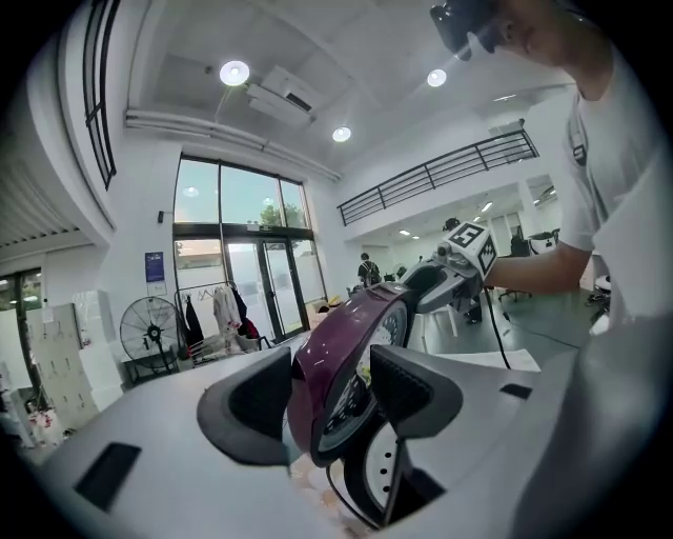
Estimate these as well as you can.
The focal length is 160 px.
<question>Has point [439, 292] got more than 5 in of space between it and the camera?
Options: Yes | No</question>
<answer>Yes</answer>
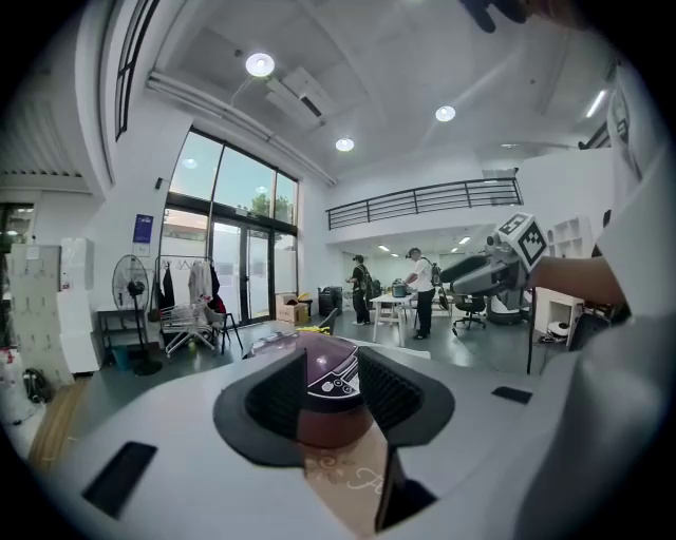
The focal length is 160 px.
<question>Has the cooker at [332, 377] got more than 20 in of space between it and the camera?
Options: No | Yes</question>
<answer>No</answer>
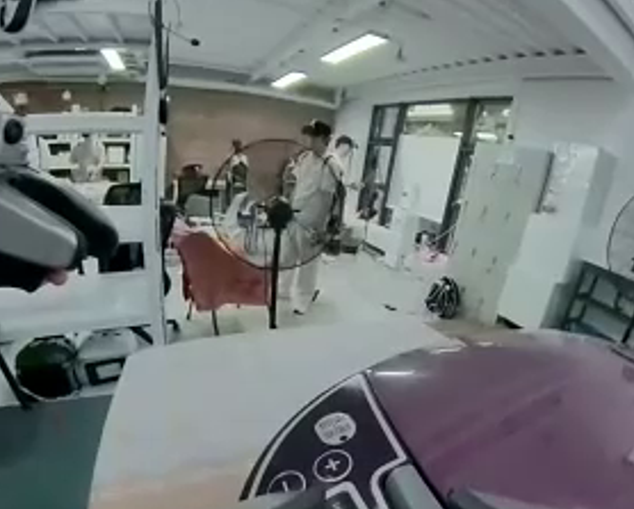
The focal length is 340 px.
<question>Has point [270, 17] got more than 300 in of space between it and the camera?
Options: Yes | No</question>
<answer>No</answer>
